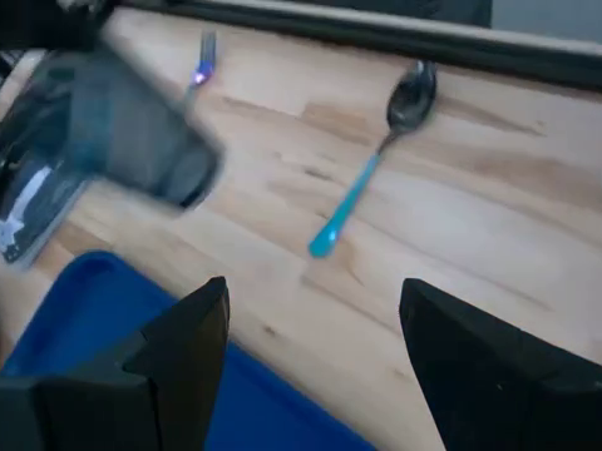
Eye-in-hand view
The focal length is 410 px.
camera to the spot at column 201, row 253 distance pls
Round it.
0.43 m.
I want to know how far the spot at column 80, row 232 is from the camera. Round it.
0.52 m.
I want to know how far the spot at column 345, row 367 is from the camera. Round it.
0.34 m.
